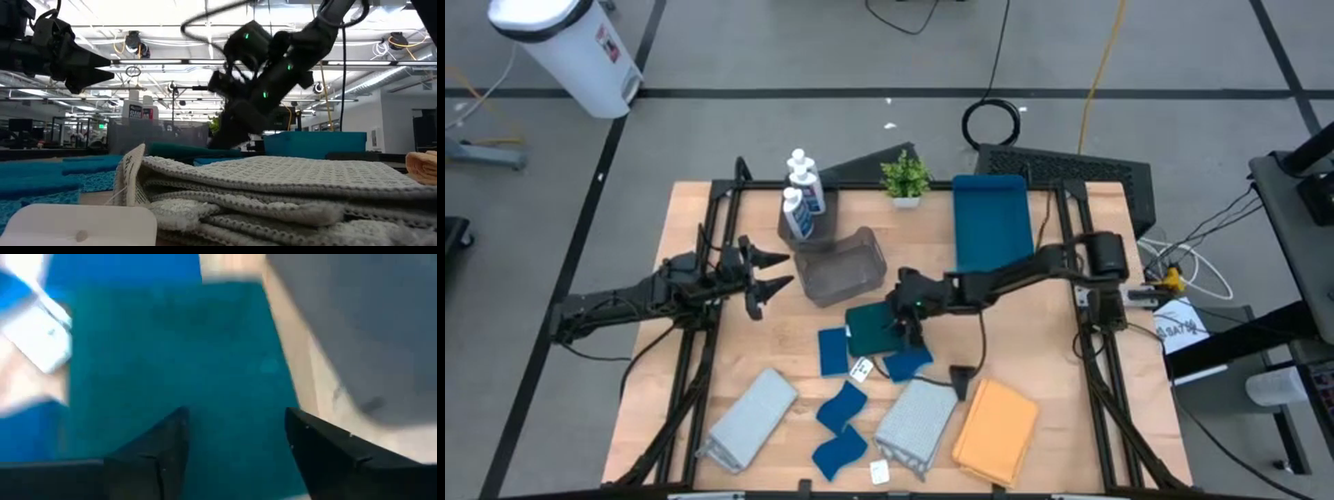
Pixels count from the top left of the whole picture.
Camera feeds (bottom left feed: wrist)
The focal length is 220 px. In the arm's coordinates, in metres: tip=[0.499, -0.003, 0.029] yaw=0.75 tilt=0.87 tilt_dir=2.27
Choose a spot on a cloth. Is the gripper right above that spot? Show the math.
Cloth: pixel (170, 356)
Going straight down, the gripper lands at: (241, 415)
Error right in the picture ~ -0.036 m
Error up in the picture ~ 0.025 m
Picture right, in the arm's axes = (cos(yaw), sin(yaw)) = (cos(0.75), sin(0.75)) = (0.732, 0.682)
Picture up, in the arm's axes = (-sin(yaw), cos(yaw)) = (-0.682, 0.732)
Move = error right * picture right + error up * picture up = -0.036 * (0.732, 0.682) + 0.025 * (-0.682, 0.732) = (-0.043, -0.006) m
Goal = tip + move = (0.499, -0.003) + (-0.043, -0.006) = (0.456, -0.009) m
Length of the move = sqrt((-0.043)**2 + (-0.006)**2) = 0.043 m
Lined up (within 0.02 m)? 0.043 >= 0.02, so no
